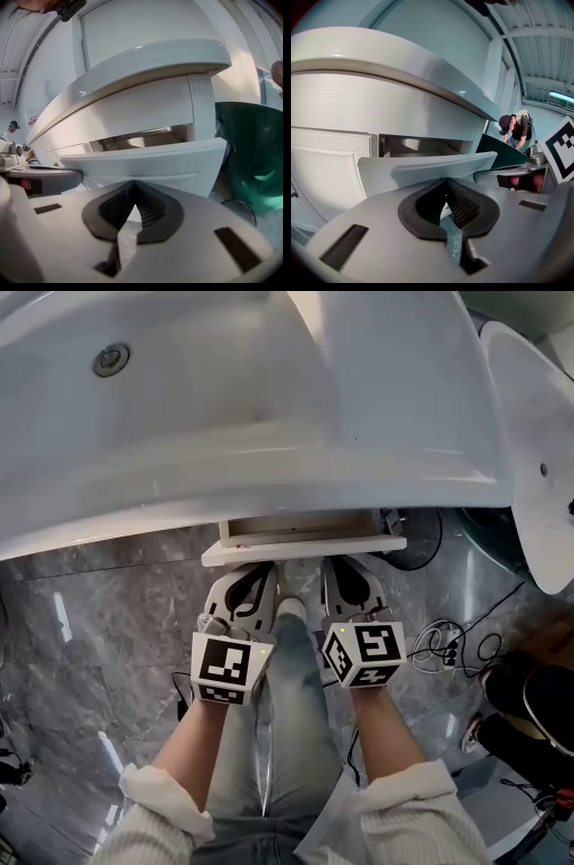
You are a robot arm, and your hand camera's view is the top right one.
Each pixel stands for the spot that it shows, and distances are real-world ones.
Prompt: Tell me the distance between the spot at pixel <410, 134> and the spot at pixel <403, 92>.
Response: 75 millimeters

Prompt: How far off is the spot at pixel <462, 105> from whoever took this picture?
Response: 182 millimeters

Prompt: What depth does the camera see the spot at pixel <403, 92> at?
Response: 120 millimeters

Prompt: Say which is more distant from the camera: the spot at pixel <467, 138> or the spot at pixel <410, 134>.
Response: the spot at pixel <467, 138>

Prompt: How far back from the lens is the spot at pixel <456, 143>?
Response: 339 millimeters

Prompt: Give the depth of the spot at pixel <377, 120> relative to the camera.
Response: 119 millimeters

